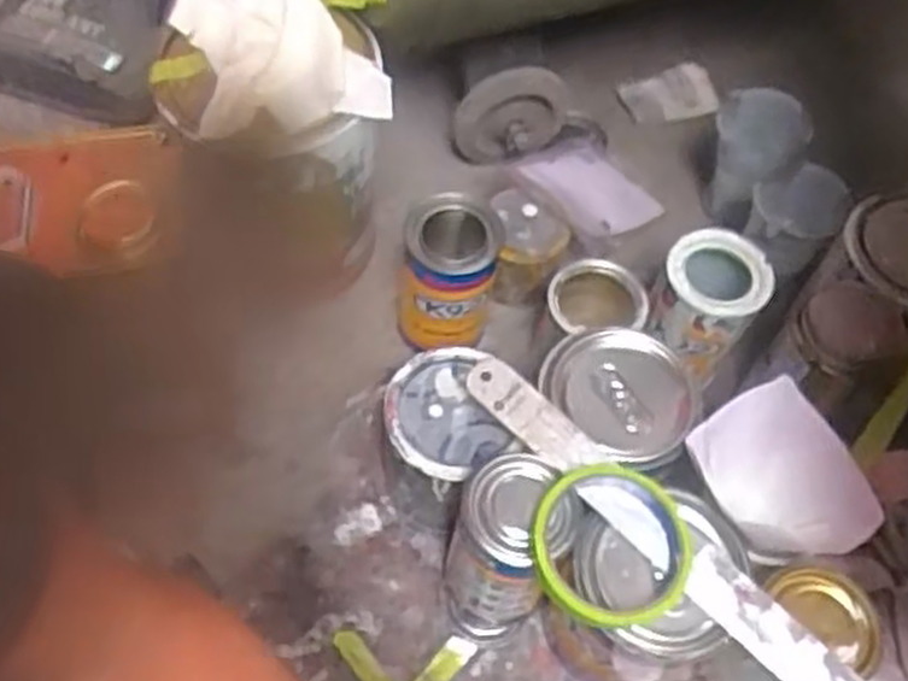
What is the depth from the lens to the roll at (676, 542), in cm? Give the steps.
Edge pixels: (611, 462), (611, 629)
True size across the line of sight ≈ 10.0 cm
Size in the image = 629 − 462 = 167 px
Focal length ≈ 950 px
Depth = focal length × true size ÷ size in the image = 950 × 10.0 ÷ 167 = 56.9 cm
